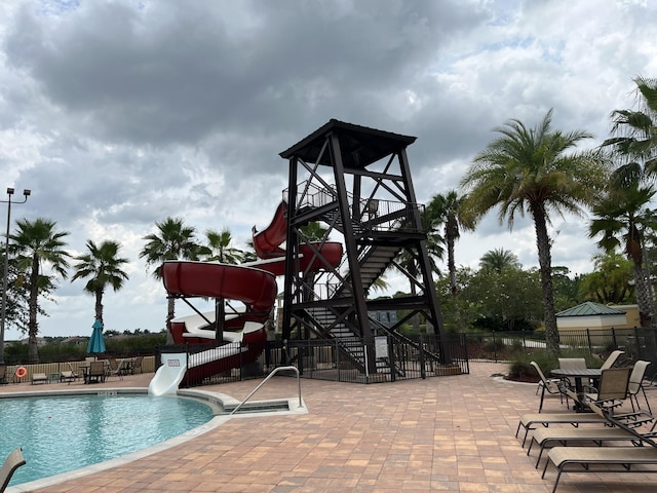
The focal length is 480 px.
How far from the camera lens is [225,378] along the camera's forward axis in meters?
19.7

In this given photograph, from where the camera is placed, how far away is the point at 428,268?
781 inches

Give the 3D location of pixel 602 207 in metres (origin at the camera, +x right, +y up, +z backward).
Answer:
(12.61, 1.77, -22.27)

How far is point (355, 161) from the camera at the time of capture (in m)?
24.3

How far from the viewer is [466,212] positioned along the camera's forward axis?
20516 millimetres

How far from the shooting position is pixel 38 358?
27203mm

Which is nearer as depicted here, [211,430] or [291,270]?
[211,430]

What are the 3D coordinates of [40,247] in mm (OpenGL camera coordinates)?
(-18125, -32, -30406)

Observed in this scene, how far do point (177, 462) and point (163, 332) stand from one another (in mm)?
45710

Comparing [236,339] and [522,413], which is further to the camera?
[236,339]

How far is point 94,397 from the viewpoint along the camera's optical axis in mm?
17766

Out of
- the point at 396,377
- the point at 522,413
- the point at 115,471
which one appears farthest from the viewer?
the point at 396,377

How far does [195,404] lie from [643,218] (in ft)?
70.4

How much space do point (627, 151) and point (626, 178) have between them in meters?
1.67

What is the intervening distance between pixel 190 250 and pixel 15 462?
105 ft

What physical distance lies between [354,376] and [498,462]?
35.0ft

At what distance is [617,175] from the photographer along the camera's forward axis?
56.8 ft

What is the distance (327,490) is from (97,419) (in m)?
10.0

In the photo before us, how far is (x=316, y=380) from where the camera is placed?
17.3 metres

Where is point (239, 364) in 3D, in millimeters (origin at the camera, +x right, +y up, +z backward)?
(-3665, -4851, -19938)

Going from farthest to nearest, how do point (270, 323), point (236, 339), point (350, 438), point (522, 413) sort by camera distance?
point (270, 323)
point (236, 339)
point (522, 413)
point (350, 438)

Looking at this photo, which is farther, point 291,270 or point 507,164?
point 291,270

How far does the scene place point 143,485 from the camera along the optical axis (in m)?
5.71
